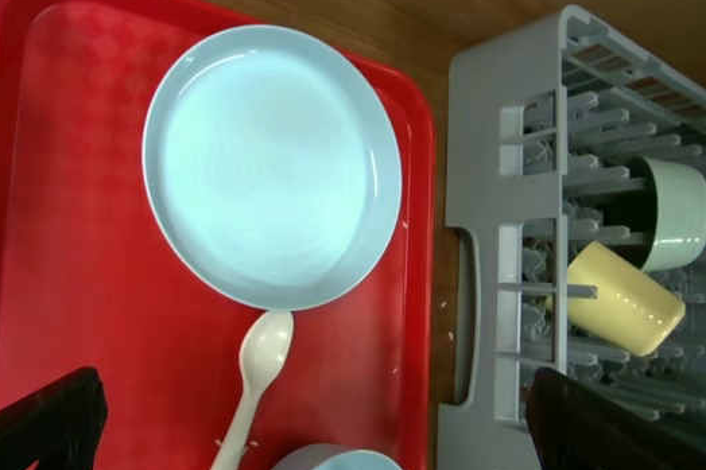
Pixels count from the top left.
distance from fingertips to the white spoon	0.191 meters
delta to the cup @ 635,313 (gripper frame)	0.251 meters to the right, 0.135 meters down and 0.212 meters forward
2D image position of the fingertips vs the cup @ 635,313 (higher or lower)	lower
